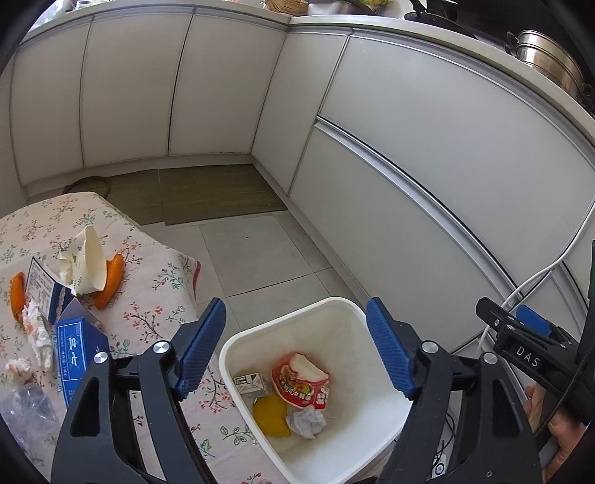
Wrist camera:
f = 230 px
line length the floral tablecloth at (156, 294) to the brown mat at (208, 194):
68.1 centimetres.
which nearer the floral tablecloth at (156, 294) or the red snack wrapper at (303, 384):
The floral tablecloth.
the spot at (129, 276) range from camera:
25.1 centimetres.
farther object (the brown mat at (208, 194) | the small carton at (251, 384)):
The brown mat.
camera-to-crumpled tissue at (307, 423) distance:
34.2 centimetres.
